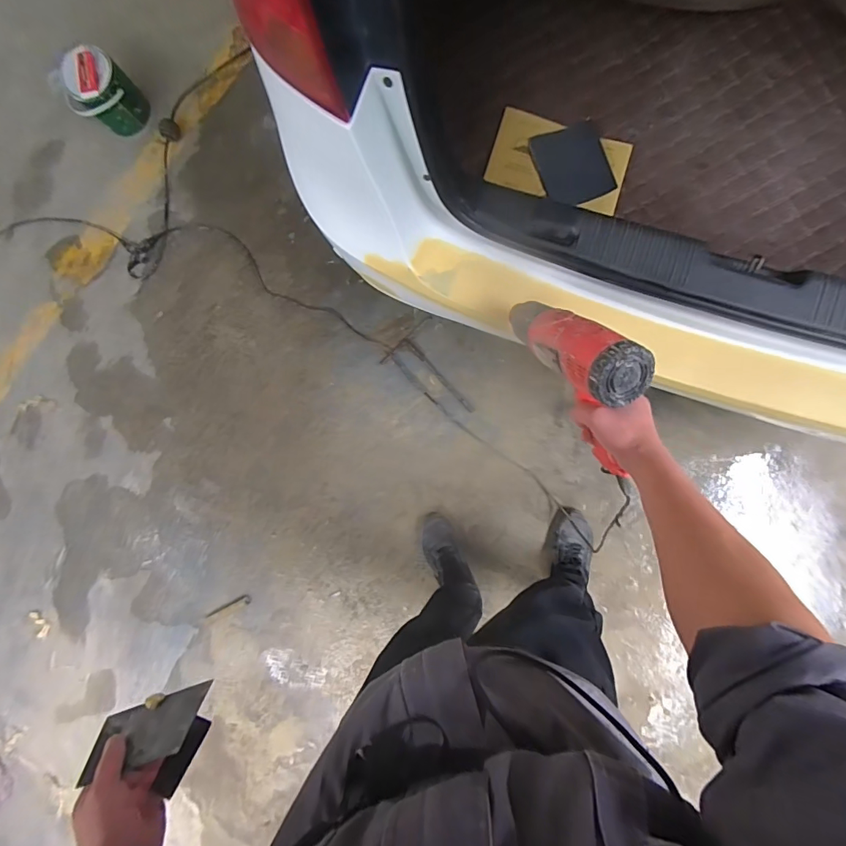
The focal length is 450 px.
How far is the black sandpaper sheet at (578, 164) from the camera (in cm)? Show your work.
Endpoints: (558, 130), (584, 203)
Real size ~ 13.5 cm
Size in pixels = sqrt((584 - 558)**2 + (203 - 130)**2) = 77 px
Distance from the camera = focal length * real size / size in pixels = 450 * 13.5 / 77 = 78.9 cm
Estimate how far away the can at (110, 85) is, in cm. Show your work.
Endpoints: (63, 55), (140, 132)
Real size ~ 32.2 cm
Size in pixels = sqrt((140 - 63)**2 + (132 - 55)**2) = 109 px
Distance from the camera = focal length * real size / size in pixels = 450 * 32.2 / 109 = 132.9 cm
